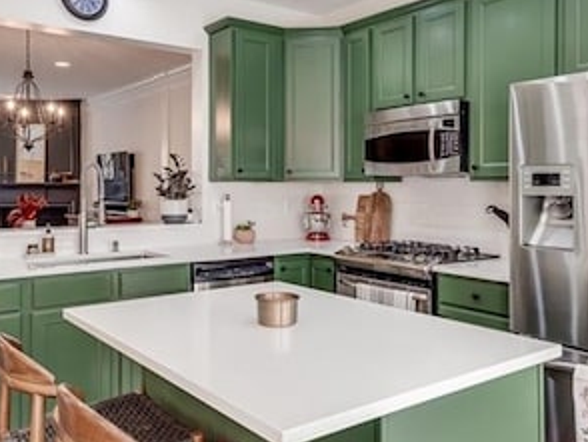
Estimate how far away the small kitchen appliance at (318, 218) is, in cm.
473.0
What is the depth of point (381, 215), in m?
4.320
